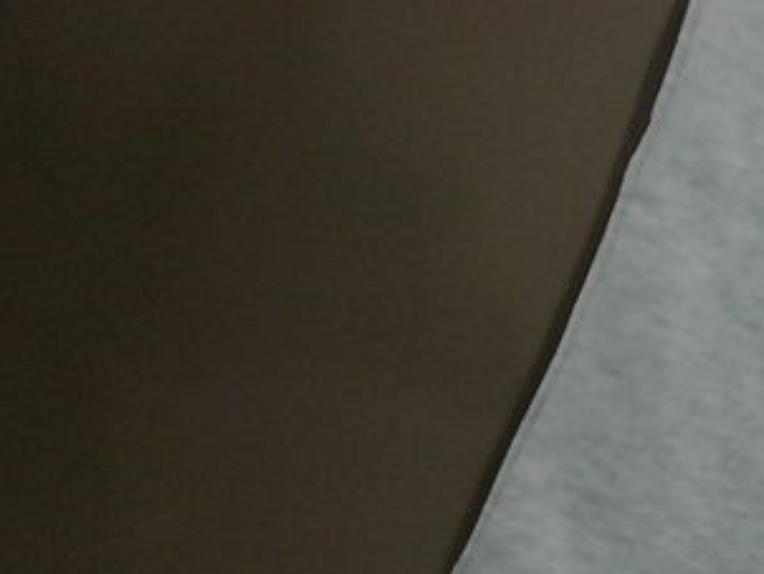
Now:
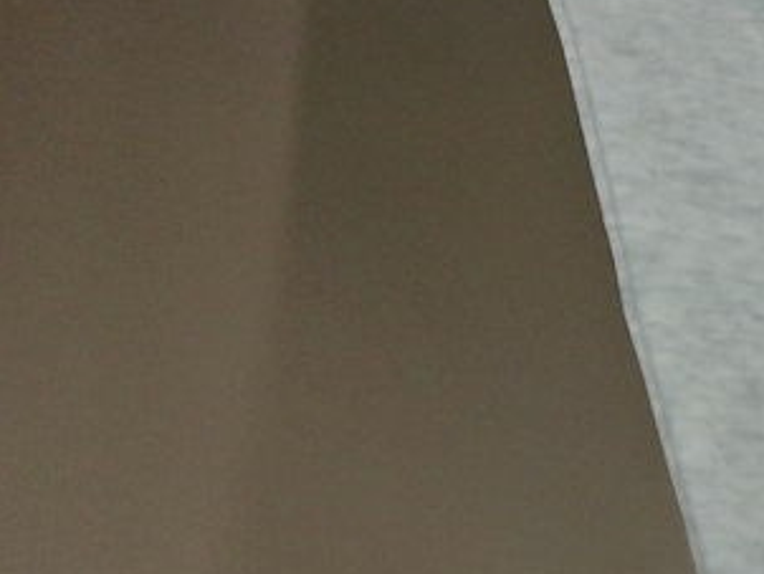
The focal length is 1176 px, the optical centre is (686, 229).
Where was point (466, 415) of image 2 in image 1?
out of view
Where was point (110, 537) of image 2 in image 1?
out of view
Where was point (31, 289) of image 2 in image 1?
out of view
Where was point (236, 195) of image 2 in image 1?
out of view
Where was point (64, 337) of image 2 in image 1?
out of view
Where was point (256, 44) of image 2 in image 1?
out of view
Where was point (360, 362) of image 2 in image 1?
out of view
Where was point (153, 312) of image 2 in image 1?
out of view
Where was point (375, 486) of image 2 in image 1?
out of view
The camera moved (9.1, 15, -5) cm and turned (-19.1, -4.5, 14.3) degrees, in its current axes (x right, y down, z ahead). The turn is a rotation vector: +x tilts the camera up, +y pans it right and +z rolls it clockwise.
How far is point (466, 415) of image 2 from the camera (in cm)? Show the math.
Match in image 1: out of view, so can't triangulate
Depth by eye ≈ 32.5 cm
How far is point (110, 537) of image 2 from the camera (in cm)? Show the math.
Match in image 1: out of view, so can't triangulate
Depth by eye ≈ 30.1 cm
